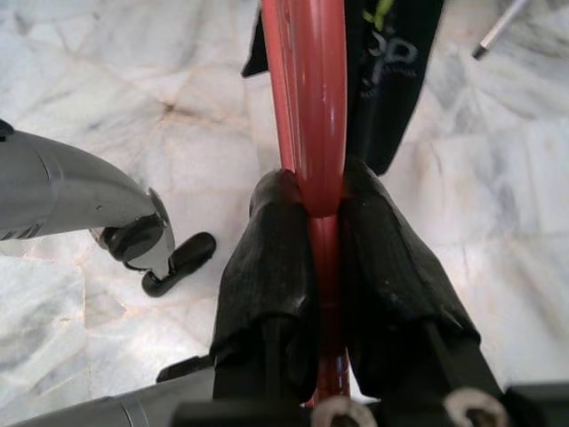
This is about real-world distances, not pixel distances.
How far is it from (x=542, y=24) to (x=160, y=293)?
128.4cm

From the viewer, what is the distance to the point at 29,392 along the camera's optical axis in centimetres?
78.7

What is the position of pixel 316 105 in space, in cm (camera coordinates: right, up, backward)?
(0.6, 1.7, -6.1)

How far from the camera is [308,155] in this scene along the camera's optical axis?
6.6cm

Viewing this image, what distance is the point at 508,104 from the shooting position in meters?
0.950

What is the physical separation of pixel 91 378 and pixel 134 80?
0.811 m

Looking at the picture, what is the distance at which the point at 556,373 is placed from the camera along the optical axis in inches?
28.95

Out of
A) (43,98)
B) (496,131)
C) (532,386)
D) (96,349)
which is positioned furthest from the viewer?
(43,98)

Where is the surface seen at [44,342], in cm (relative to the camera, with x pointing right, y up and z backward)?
(-55.5, -31.8, -82.2)

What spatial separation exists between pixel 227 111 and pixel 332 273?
98.2cm

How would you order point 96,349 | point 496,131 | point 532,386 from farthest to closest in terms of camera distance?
1. point 496,131
2. point 96,349
3. point 532,386

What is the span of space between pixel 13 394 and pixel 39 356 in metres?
0.087

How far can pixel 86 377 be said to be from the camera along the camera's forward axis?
2.578 ft

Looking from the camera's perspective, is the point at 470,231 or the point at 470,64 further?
the point at 470,64

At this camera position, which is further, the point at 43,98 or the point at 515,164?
the point at 43,98

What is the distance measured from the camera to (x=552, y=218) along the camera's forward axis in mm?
847

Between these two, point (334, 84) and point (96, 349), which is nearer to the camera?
point (334, 84)

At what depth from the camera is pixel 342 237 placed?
0.070m

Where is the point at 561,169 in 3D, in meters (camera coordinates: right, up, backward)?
(0.698, 0.092, -0.884)

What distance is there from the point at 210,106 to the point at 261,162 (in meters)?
0.239

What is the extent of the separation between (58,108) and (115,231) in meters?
0.822

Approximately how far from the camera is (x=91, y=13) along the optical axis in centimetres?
119.2

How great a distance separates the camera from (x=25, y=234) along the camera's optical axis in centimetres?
30.2
